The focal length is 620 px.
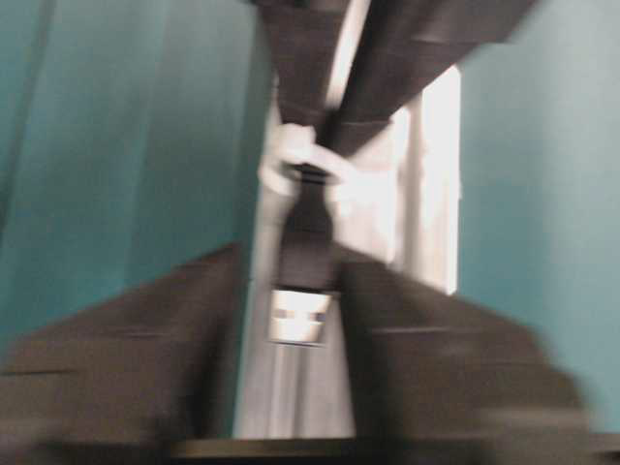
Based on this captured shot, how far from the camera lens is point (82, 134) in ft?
0.70

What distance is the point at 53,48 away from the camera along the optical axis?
0.22m

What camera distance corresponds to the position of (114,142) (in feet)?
0.69

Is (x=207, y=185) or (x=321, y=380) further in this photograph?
(x=207, y=185)

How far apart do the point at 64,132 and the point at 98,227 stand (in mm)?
37

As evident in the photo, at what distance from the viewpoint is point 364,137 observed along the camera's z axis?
0.433 feet

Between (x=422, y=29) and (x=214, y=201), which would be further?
(x=214, y=201)

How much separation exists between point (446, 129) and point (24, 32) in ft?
0.51

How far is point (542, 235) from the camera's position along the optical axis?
0.666ft

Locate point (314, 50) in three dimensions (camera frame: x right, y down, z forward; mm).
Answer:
(3, -31, 108)

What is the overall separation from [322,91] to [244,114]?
3.88 inches

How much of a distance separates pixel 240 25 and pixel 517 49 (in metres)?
0.10

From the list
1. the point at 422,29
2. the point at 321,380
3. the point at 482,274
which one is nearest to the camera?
the point at 422,29

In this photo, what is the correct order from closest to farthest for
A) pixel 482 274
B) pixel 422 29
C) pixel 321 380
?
pixel 422 29 → pixel 321 380 → pixel 482 274

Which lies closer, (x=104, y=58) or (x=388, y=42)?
(x=388, y=42)

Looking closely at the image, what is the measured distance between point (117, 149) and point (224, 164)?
37 mm

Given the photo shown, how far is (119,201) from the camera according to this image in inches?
8.07

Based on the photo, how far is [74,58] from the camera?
220mm

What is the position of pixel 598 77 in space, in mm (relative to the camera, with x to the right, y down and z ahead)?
(107, -55, 220)

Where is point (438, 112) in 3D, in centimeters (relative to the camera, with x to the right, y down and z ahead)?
(4.4, -3.7, 19.4)

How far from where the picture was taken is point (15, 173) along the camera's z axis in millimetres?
208

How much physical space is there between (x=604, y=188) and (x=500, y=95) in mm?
47

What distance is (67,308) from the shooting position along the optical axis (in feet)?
0.64
